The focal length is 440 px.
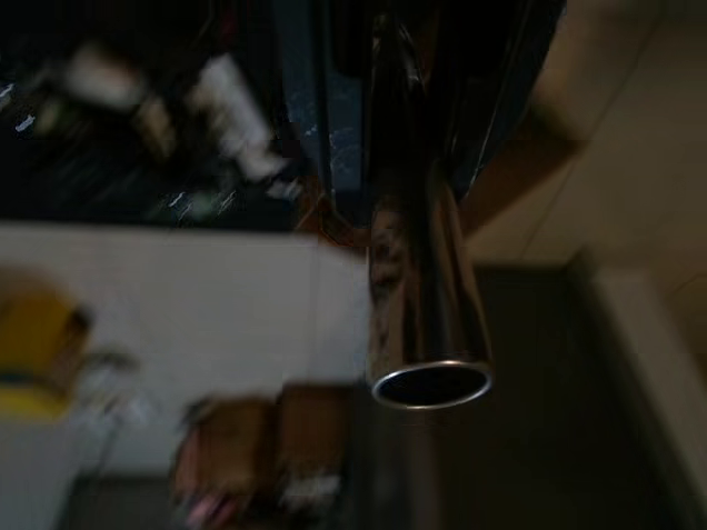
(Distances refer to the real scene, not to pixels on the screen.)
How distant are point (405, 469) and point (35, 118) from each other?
925 mm

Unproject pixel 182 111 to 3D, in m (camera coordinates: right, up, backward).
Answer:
(-0.303, 0.271, -0.783)

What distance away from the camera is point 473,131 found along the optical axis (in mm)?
74

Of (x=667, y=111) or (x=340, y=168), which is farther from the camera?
(x=667, y=111)

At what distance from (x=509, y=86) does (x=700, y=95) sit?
1.058 m

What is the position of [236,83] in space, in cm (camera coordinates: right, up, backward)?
(-20.4, 31.4, -76.9)

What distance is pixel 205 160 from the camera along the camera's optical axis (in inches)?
34.21

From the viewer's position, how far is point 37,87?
75.0 cm

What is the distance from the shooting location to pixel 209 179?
2.986ft

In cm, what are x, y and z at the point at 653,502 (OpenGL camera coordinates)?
(56.1, -44.5, -81.3)

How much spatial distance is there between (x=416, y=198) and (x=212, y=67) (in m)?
0.783

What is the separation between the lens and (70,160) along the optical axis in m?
0.743

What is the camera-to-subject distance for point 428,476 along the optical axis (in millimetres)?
817

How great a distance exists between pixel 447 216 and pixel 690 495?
102.1 cm

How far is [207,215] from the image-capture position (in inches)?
39.49

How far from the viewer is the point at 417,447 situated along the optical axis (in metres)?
0.844

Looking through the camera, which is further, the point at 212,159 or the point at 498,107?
the point at 212,159

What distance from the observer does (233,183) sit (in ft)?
3.029

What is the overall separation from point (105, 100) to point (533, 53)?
848mm
